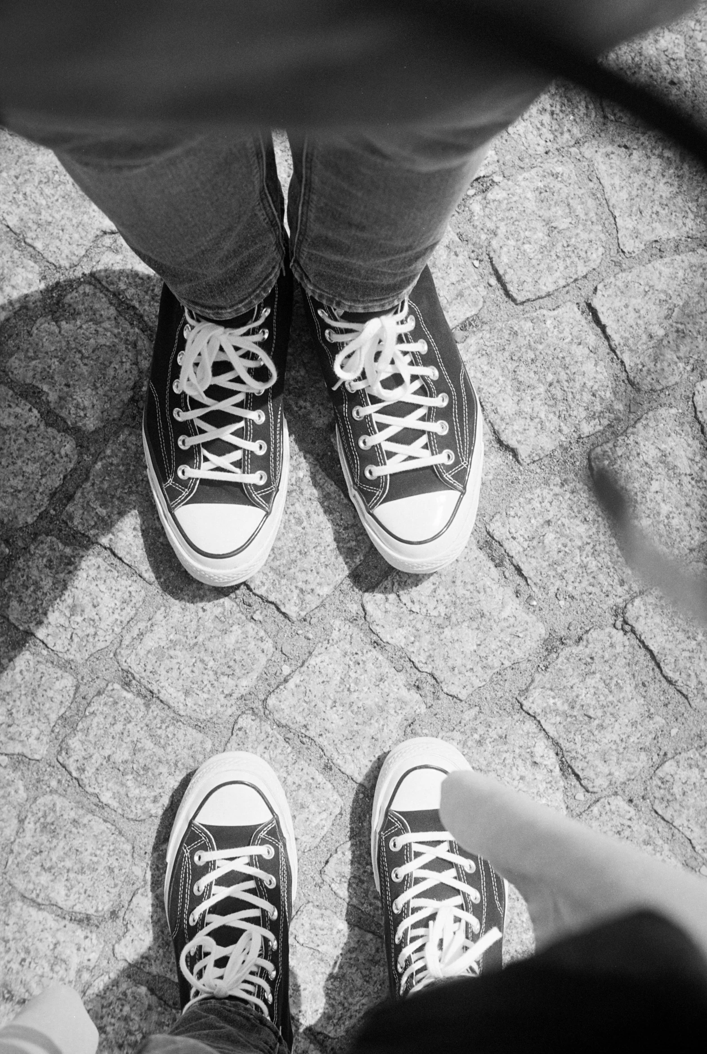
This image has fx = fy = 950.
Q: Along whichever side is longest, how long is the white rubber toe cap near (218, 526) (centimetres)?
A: 6.3 cm.
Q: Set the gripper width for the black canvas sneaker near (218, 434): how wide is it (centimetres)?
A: 11.5 cm.
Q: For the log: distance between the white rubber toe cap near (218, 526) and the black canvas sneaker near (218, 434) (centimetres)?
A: 7.2 cm.
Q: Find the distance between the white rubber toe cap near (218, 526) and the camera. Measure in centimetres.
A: 75.1 cm.
